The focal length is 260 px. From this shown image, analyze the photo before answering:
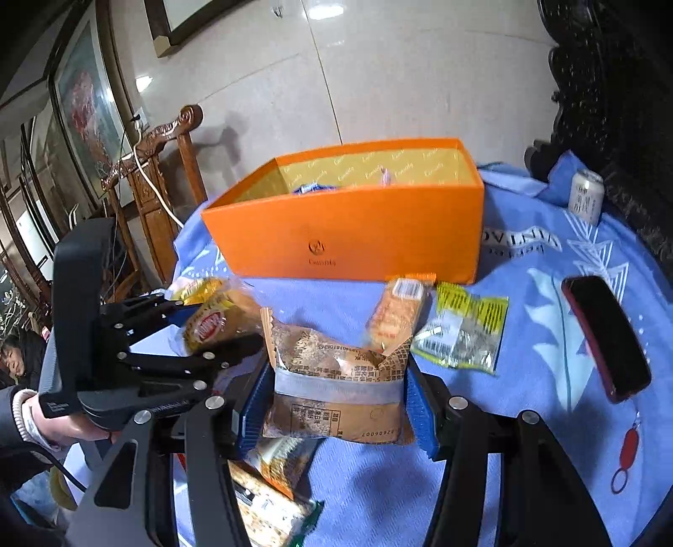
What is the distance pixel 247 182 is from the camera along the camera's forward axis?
382 mm

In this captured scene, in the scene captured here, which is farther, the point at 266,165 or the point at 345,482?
the point at 266,165

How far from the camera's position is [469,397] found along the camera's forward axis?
0.562 feet

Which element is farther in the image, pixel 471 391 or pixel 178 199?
pixel 178 199

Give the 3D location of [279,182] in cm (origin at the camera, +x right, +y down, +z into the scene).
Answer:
(-11.2, -19.9, 45.8)

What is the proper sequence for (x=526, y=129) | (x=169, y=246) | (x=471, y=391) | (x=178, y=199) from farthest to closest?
(x=178, y=199) > (x=169, y=246) > (x=526, y=129) > (x=471, y=391)

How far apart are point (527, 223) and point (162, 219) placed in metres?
0.874

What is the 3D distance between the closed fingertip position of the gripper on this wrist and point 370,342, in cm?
9.6

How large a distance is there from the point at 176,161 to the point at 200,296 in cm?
64.5

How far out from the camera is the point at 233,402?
7.6cm

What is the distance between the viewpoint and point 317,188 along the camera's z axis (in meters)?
0.365

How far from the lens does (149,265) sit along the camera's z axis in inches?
33.78

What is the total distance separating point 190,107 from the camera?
0.389 meters

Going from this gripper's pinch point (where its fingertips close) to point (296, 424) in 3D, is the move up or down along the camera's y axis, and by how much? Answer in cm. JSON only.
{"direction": "down", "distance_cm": 1.9}

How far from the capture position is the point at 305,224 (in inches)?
10.46

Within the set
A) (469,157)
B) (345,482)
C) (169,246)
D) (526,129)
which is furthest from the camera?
(169,246)

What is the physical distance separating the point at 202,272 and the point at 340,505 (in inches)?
16.34

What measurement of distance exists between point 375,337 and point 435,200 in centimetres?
13.0

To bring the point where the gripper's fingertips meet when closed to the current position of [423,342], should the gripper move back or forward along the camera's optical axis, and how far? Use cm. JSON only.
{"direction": "forward", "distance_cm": 7.9}

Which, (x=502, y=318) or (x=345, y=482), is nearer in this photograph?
(x=345, y=482)

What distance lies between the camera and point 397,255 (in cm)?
25.9

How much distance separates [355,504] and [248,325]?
0.522 ft

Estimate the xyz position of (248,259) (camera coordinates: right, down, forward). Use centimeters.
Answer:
(-12.1, -3.7, 33.8)

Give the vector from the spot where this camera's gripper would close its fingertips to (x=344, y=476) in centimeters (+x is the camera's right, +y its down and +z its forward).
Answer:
(0.4, 10.2, 2.2)

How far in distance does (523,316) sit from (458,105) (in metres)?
0.414

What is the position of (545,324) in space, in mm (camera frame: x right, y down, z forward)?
(199, 36, 187)

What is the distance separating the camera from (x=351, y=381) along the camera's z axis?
0.093 meters
